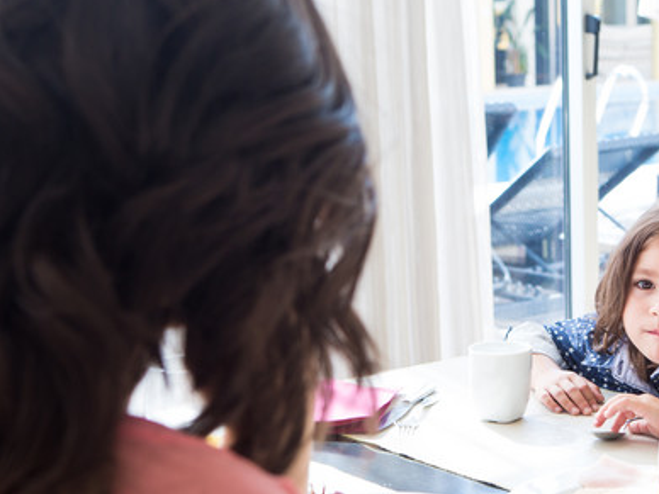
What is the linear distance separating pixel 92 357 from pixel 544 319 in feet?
11.0

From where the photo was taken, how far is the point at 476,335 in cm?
312

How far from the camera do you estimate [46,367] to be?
0.53 meters

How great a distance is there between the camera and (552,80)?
3.58 metres

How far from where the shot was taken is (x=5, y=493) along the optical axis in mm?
520

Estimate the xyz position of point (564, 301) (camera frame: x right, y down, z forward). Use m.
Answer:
(0.72, 0.17, 3.66)

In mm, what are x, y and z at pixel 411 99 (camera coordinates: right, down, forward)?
(202, -361, 2974)

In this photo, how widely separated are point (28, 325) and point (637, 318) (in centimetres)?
138

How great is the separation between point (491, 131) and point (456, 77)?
60 centimetres

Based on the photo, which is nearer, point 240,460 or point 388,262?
point 240,460

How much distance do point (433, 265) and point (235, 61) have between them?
8.26 ft

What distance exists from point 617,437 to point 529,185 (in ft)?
7.33

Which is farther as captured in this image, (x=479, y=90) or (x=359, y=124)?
(x=479, y=90)

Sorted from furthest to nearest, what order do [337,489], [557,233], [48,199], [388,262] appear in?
1. [557,233]
2. [388,262]
3. [337,489]
4. [48,199]

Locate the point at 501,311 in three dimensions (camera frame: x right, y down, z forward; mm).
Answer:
(537, 201, 3751)

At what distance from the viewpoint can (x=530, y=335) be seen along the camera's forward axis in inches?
77.1

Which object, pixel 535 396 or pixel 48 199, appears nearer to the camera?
pixel 48 199

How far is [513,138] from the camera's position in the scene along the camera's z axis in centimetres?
360

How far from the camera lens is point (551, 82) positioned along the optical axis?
358cm

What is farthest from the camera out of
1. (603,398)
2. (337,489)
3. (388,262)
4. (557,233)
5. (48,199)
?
(557,233)

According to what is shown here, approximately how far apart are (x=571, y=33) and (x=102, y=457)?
3.16 metres

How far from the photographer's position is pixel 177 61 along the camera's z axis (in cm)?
54

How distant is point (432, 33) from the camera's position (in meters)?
2.99
